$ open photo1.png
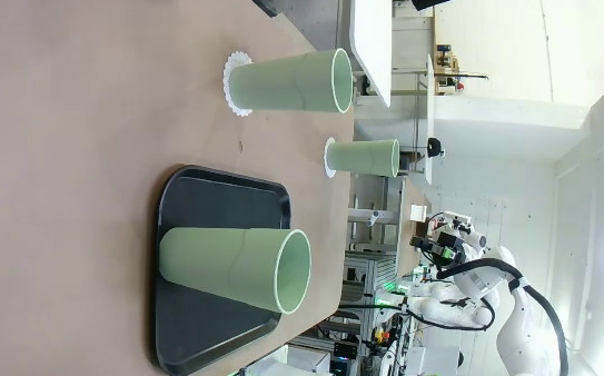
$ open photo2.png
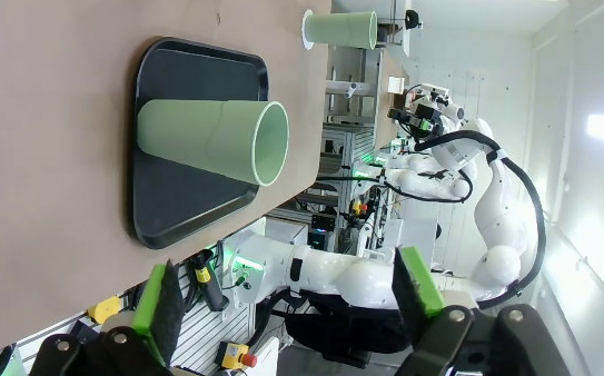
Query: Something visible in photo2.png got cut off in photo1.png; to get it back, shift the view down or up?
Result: Down
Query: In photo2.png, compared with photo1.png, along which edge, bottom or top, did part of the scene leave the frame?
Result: Top
